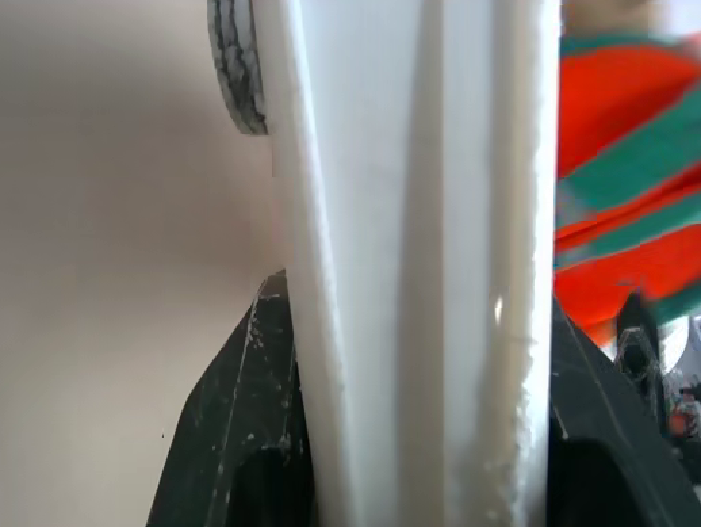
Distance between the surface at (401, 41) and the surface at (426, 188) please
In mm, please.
Roughly 18 millimeters.
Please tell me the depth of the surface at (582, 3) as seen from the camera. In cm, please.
Somewhere near 38.5 centimeters.
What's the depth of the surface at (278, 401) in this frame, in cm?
Roughly 6.1 centimeters from the viewpoint.
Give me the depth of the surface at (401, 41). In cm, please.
6.1 centimeters from the camera.
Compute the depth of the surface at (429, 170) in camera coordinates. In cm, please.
Its depth is about 6.1 centimeters.
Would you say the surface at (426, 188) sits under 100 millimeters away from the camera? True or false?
True
